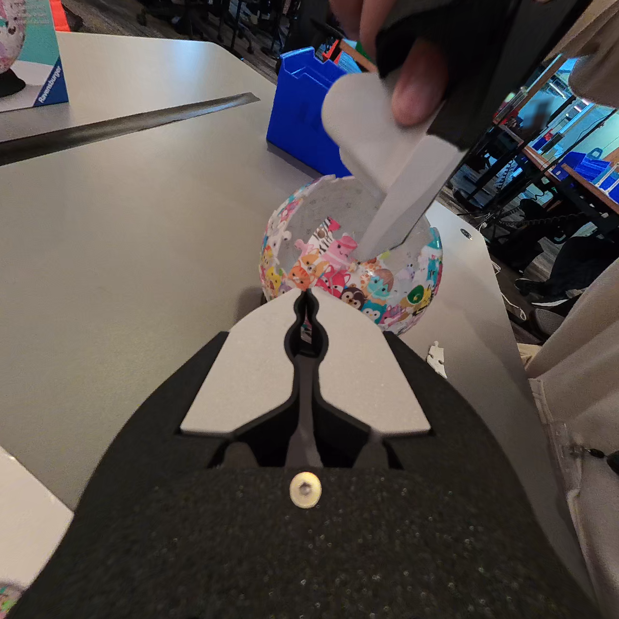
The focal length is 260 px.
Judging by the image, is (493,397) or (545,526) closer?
(545,526)

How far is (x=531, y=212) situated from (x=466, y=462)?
3.710 meters

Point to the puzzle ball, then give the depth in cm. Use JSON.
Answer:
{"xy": [355, 284], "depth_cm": 13.9}

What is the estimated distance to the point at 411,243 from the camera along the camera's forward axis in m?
0.142

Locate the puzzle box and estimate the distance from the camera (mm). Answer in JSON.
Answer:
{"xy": [33, 50], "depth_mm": 217}

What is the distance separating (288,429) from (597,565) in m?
0.347

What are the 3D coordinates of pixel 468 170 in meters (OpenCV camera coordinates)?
(2.681, -2.344, 4.377)

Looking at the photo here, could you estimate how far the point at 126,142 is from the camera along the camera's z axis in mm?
267

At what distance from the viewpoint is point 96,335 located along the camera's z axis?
6.31 inches

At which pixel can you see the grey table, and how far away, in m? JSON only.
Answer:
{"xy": [134, 251], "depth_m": 0.203}

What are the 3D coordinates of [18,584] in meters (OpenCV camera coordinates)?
(-0.113, 0.107, 0.101)

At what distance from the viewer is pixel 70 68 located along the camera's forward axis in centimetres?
29.5

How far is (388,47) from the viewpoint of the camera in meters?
0.092

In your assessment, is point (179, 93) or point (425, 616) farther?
point (179, 93)

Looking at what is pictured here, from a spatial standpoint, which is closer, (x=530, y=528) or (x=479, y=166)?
(x=530, y=528)

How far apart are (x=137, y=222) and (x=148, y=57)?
0.362 metres

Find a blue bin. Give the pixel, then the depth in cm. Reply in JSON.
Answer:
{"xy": [301, 117], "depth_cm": 37.4}

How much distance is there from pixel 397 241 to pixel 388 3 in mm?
84

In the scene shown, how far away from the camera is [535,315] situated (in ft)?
1.519

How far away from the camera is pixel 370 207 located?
0.484 feet

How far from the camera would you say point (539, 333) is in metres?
0.449
